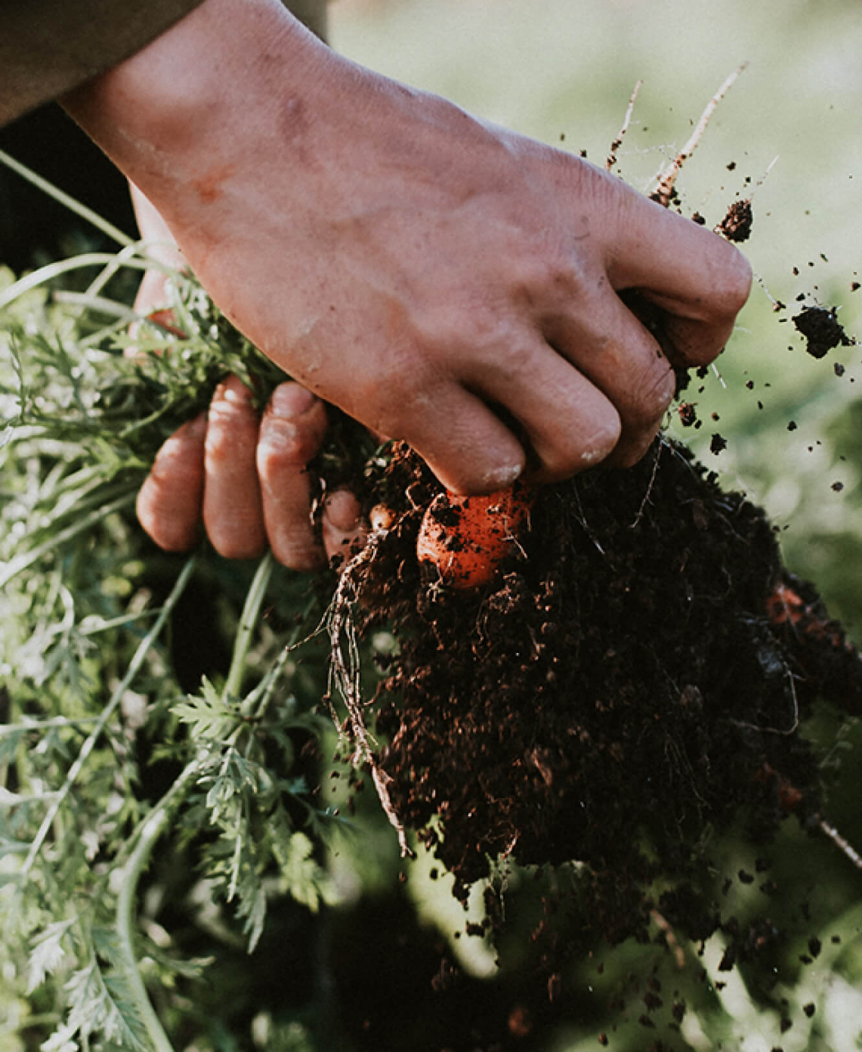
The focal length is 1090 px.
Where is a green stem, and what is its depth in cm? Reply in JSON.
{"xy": [106, 713], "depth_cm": 32.2}
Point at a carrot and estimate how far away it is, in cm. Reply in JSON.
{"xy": [471, 534], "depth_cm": 25.4}
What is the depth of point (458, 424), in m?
0.223
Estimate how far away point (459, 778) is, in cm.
25.4
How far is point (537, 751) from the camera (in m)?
0.245
